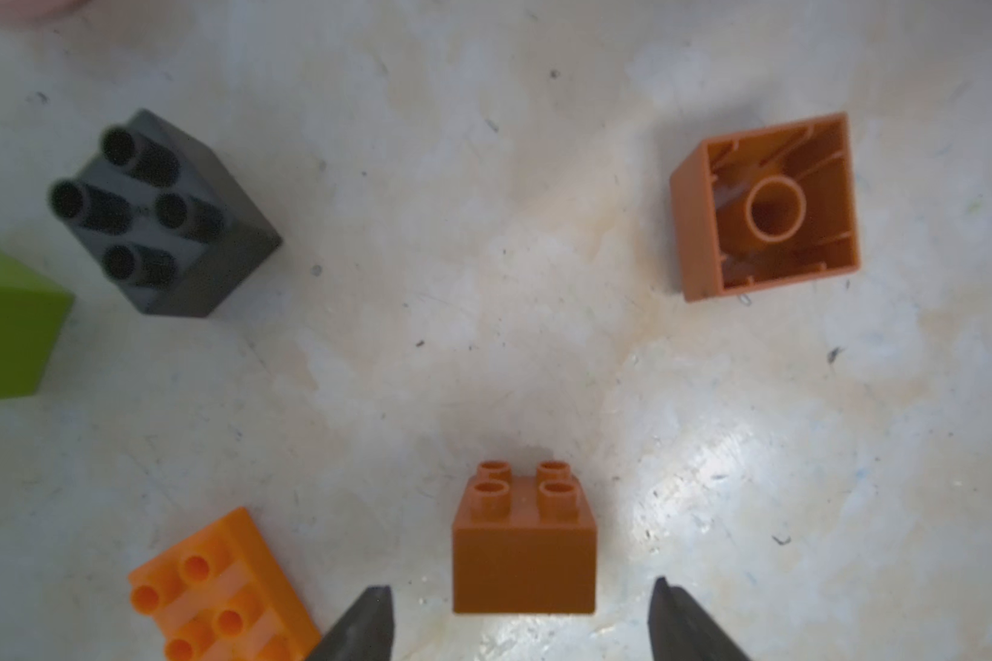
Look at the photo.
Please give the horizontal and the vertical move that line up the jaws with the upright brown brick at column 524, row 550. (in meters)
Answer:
0.002 m to the right / 0.021 m up
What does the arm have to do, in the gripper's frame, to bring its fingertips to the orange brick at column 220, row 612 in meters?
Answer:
0.075 m to the left / 0.011 m down / 0.004 m forward
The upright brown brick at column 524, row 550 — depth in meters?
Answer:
0.081 m
